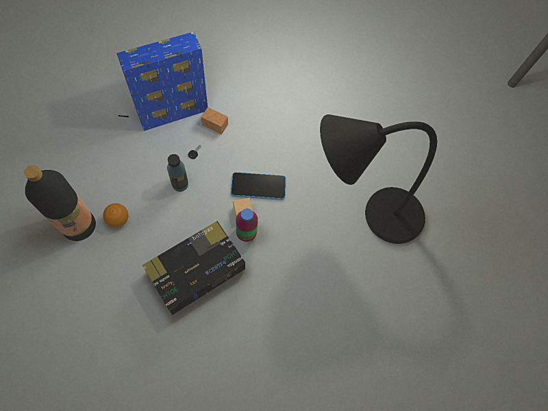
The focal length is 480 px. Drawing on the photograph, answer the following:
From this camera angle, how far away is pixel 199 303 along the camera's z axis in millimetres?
1209

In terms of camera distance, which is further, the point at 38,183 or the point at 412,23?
the point at 412,23

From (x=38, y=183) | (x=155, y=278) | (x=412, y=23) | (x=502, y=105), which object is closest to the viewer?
(x=38, y=183)

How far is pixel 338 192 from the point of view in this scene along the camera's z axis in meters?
1.355

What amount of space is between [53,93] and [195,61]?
1.624 feet

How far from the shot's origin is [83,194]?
4.274 feet

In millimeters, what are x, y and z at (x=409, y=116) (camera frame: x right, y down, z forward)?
(411, -272, 1470)

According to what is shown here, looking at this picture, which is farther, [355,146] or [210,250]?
[210,250]

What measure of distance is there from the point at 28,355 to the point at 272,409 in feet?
1.925

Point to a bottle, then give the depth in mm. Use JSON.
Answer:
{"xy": [246, 225], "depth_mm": 1189}

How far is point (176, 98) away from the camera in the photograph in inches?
51.82

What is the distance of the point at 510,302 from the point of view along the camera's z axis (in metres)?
1.263

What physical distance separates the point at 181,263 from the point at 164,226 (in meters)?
0.149

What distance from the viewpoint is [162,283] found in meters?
1.158

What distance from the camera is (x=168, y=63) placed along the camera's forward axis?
1183mm

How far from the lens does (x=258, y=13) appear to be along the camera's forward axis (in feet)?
5.215

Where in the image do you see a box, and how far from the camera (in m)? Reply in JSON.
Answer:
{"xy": [214, 120], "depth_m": 1.368}

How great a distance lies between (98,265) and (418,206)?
2.836ft

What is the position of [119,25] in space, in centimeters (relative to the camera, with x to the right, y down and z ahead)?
(-49.0, -57.3, 153.3)
